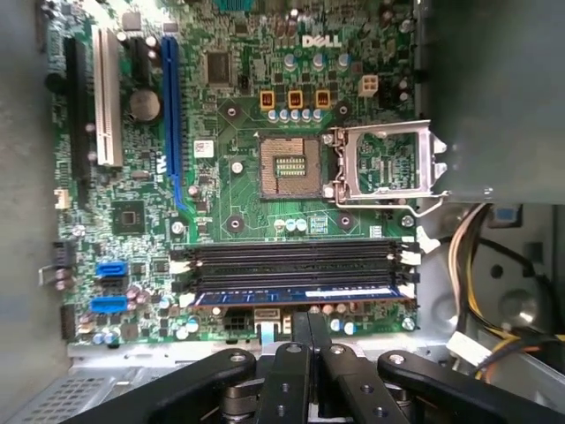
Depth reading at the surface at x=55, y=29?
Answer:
227 millimeters
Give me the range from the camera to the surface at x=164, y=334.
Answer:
240 millimeters
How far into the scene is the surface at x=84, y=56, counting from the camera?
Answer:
225 millimeters
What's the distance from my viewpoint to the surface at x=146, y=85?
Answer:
228 millimeters
